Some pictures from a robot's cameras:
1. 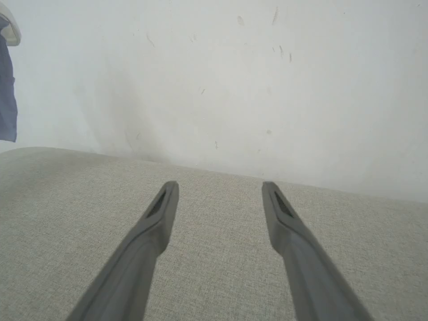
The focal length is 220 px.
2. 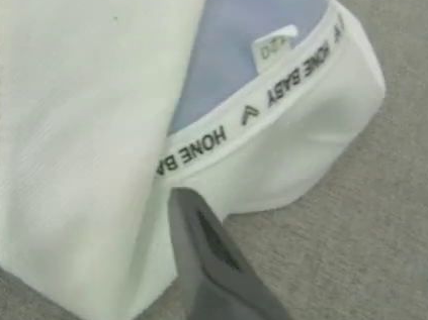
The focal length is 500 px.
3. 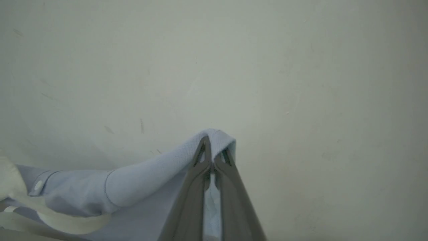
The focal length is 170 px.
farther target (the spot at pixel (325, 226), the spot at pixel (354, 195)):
The spot at pixel (325, 226)
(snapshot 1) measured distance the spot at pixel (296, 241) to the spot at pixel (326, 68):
16.1 inches
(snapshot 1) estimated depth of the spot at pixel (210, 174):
15.9 inches
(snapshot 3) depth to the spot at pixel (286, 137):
8.4 inches
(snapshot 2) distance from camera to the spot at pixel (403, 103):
8.2 inches
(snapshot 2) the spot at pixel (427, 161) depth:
7.8 inches
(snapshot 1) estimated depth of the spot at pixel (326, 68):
15.4 inches
